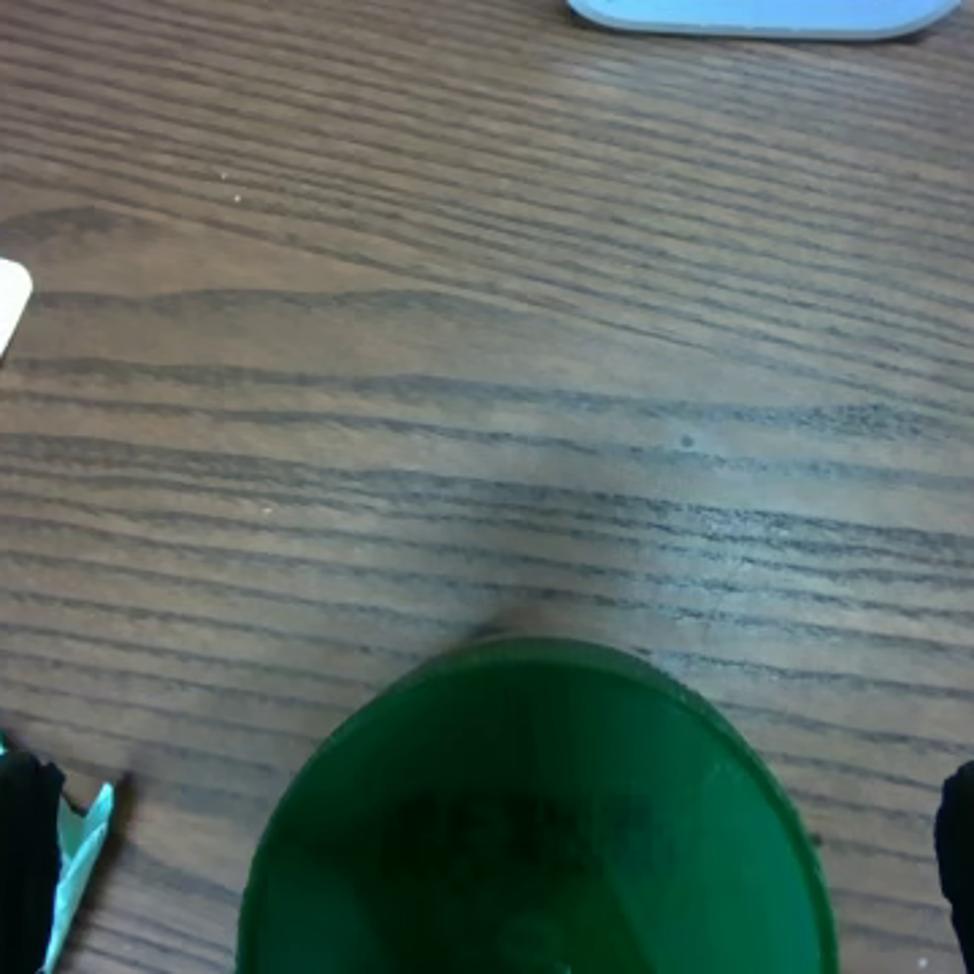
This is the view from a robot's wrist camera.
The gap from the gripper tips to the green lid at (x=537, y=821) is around 0.3 centimeters.
